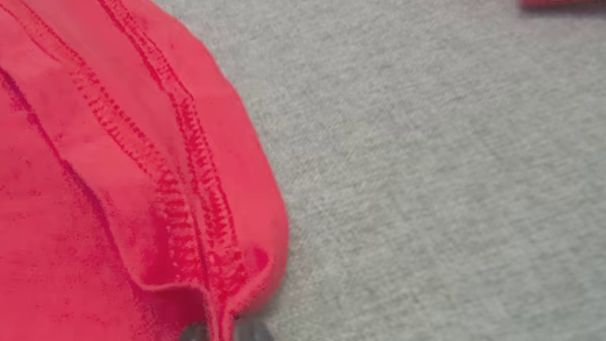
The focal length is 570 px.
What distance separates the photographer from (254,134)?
127 mm

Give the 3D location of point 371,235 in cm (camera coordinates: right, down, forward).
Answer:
(1.3, 1.2, 11.1)

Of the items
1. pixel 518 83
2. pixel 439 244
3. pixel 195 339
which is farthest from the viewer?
pixel 518 83

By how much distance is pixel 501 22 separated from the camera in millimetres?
163

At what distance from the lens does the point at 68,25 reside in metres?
0.14

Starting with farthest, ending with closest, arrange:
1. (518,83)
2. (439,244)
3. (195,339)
1. (518,83)
2. (439,244)
3. (195,339)

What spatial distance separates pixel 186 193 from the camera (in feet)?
0.36

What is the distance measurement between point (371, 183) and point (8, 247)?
2.93 inches

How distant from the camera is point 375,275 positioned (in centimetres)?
10.4

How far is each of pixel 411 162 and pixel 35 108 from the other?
0.08m

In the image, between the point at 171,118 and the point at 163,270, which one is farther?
the point at 171,118

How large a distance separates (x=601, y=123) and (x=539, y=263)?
4.1 centimetres

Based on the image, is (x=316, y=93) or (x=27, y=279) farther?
(x=316, y=93)

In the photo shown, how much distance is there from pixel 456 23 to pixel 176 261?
10.3cm

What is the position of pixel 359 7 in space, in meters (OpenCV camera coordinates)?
(0.015, -0.044, 0.175)

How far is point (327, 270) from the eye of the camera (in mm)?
105

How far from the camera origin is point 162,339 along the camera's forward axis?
9.4 cm

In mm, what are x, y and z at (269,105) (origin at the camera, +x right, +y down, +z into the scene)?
(-9, -15, 143)

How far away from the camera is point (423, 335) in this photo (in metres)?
0.10

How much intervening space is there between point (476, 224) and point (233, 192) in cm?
4.5

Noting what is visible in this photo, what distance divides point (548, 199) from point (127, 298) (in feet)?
0.26

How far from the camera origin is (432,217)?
11.4 cm

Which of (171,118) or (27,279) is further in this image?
(171,118)
